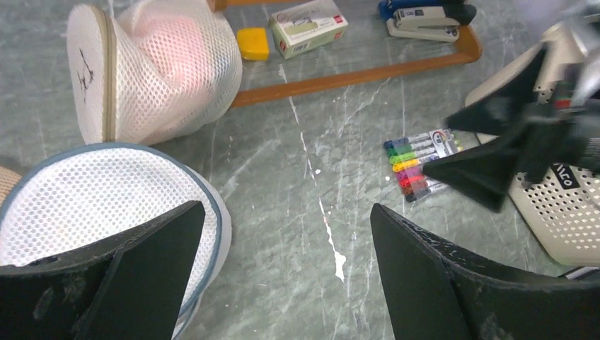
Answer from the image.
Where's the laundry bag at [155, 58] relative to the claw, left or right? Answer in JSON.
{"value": "left"}
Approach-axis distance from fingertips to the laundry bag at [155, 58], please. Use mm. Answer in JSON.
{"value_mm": 188}
